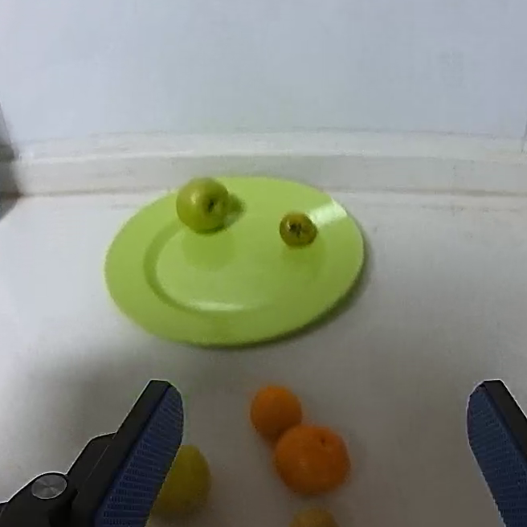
- Which would a tape measure from the camera show a smaller reading for, the green apple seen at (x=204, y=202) or the small green fruit seen at (x=186, y=488)?
- the small green fruit
- Sweeping a ruler's edge top-to-bottom across the picture, which object does it meet first, the small green fruit seen at (x=186, y=488) or the green apple?
- the green apple
